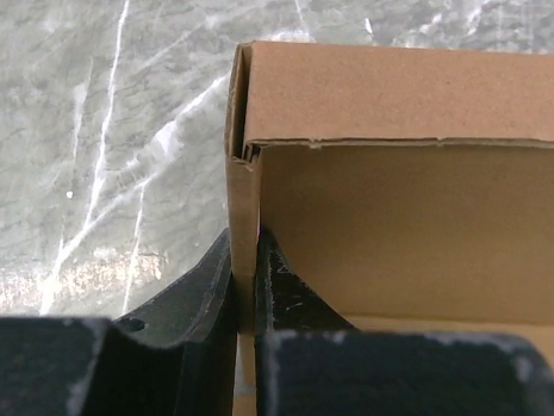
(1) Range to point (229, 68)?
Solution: Approximately 22.1 cm.
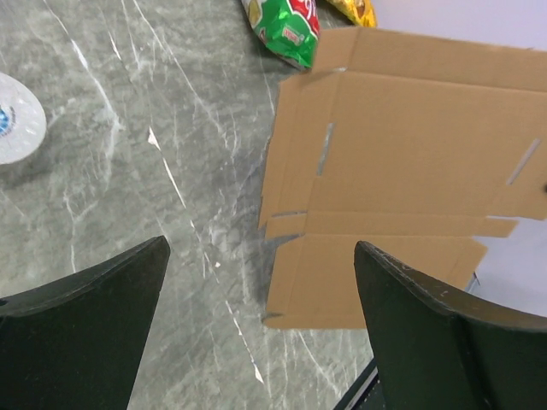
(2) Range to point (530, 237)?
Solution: Approximately 71.2 cm.
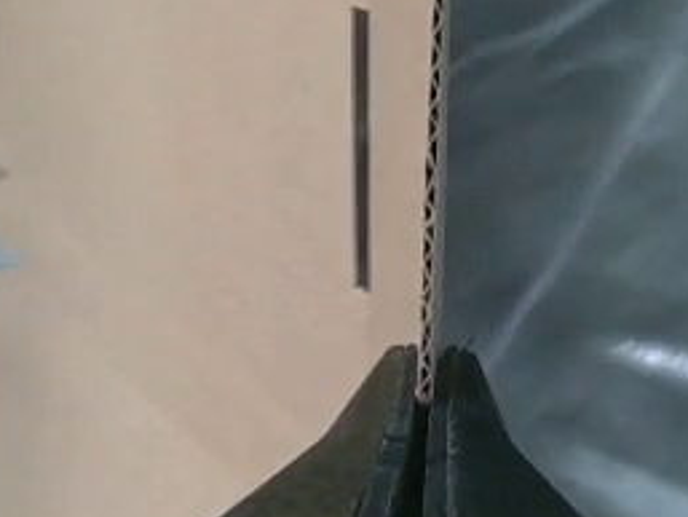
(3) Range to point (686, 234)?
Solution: Approximately 21.6 cm.
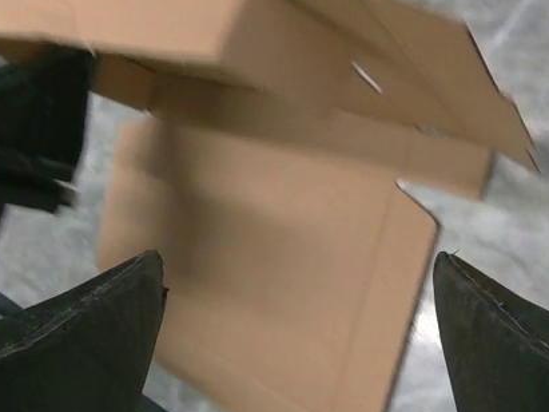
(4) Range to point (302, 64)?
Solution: Approximately 16.5 cm.
